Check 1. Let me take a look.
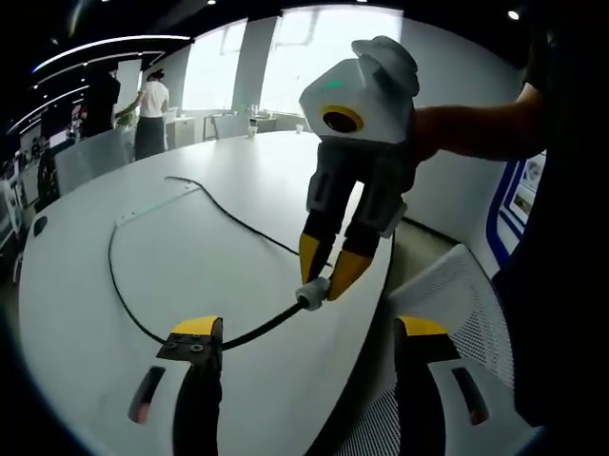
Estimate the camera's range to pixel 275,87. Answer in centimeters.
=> 245.5 centimeters.
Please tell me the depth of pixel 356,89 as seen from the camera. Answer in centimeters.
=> 9.0 centimeters.
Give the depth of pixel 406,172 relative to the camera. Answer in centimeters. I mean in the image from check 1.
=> 13.5 centimeters.
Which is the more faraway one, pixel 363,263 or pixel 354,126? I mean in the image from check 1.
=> Pixel 363,263.
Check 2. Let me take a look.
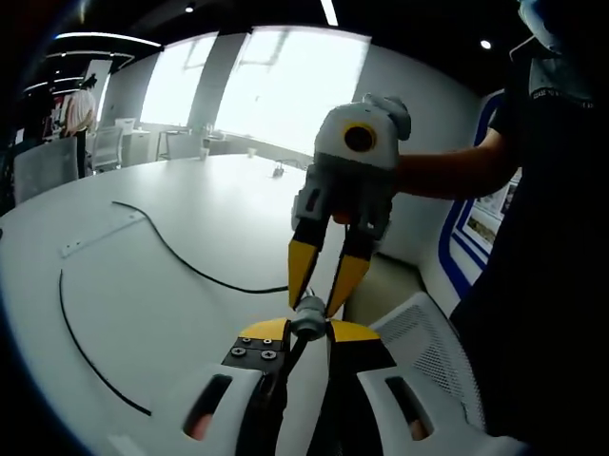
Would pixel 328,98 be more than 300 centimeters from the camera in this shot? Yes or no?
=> No.
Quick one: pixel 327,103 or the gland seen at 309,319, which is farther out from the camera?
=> Pixel 327,103.
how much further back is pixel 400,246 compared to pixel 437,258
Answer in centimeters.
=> 47.8 centimeters.
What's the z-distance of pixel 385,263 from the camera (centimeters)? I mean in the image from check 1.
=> 41.6 centimeters.
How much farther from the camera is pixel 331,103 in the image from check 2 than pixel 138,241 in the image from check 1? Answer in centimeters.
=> 179.3 centimeters.
